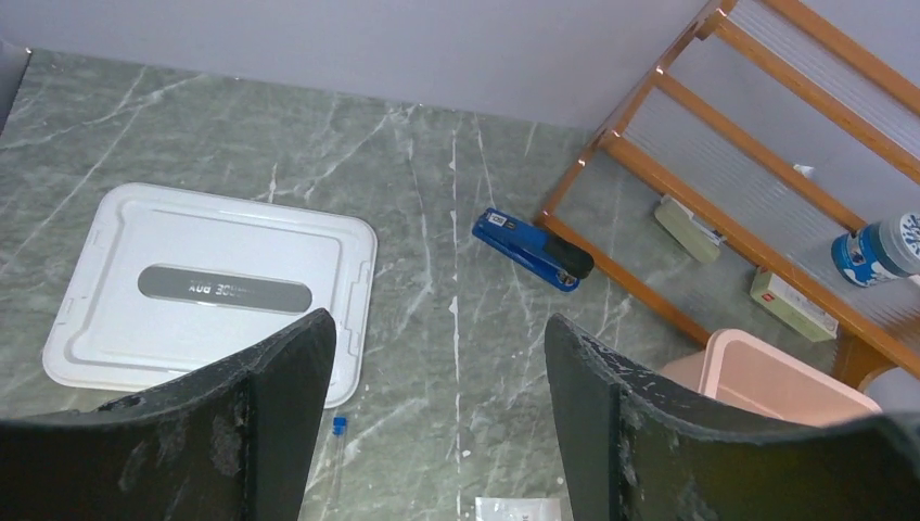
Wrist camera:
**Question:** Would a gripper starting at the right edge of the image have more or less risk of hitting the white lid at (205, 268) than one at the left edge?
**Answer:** less

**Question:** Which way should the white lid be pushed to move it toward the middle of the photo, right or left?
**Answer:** right

